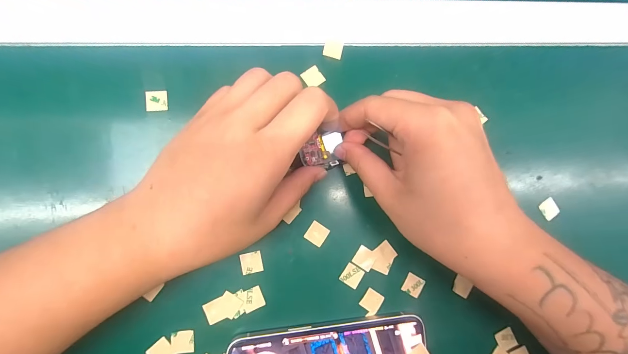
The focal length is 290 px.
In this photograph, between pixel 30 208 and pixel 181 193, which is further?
pixel 30 208

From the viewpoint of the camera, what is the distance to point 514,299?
163 mm

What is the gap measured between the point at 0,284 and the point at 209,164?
119 mm

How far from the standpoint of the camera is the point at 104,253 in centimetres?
15.0

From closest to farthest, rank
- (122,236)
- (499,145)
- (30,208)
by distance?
(122,236) < (30,208) < (499,145)

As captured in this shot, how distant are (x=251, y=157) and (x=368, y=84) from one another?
134mm

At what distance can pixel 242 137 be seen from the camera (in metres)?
0.157

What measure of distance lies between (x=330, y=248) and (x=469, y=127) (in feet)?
0.420

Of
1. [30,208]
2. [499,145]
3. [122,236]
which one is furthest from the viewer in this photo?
[499,145]

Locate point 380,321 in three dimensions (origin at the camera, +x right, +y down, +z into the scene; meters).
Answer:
(0.050, 0.108, 0.218)

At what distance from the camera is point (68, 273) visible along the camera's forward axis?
14.8cm

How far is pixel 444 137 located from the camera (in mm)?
148

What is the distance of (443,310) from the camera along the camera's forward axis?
9.09 inches

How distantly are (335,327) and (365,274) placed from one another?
0.145ft

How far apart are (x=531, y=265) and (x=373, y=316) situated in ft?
0.375

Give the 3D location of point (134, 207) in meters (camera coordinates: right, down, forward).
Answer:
(-0.099, 0.017, 0.161)

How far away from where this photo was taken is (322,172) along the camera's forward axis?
0.212m

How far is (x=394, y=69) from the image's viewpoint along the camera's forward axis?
0.243m

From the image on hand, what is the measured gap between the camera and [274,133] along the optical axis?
0.511 ft

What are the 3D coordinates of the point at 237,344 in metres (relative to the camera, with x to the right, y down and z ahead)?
(-0.053, 0.116, 0.201)

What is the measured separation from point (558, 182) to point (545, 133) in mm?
45

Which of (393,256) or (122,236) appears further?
(393,256)

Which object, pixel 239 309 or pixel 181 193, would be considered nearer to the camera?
pixel 181 193
